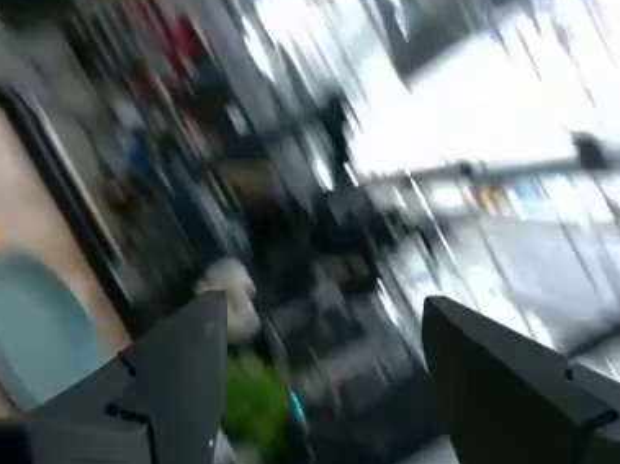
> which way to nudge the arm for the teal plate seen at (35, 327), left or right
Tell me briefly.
Easy: left.
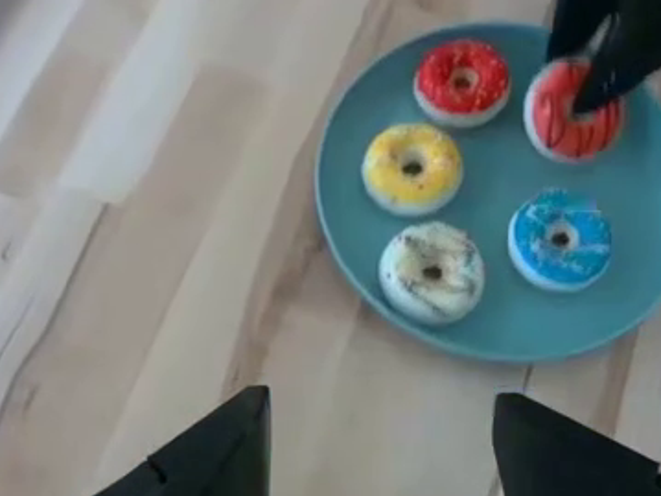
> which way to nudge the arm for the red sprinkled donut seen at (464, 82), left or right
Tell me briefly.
Easy: right.
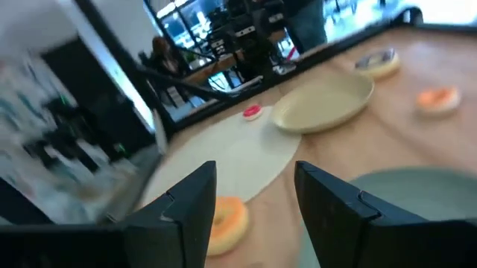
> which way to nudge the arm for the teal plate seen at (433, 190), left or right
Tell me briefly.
Easy: right.
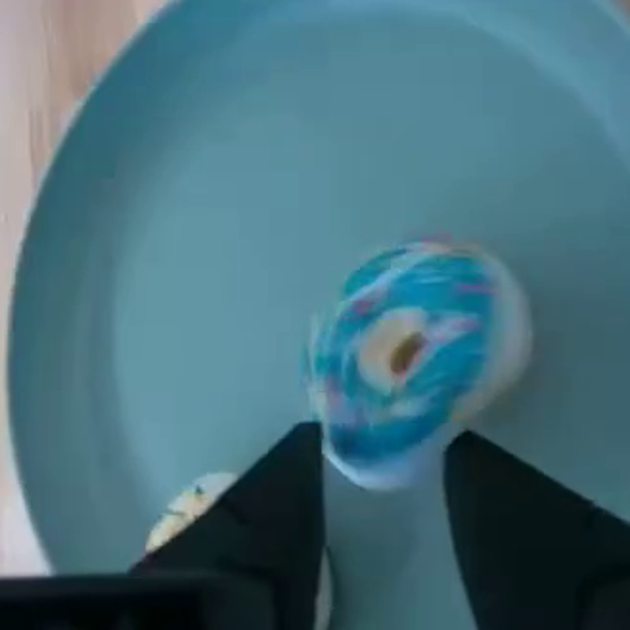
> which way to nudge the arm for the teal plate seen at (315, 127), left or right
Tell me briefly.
Easy: left.
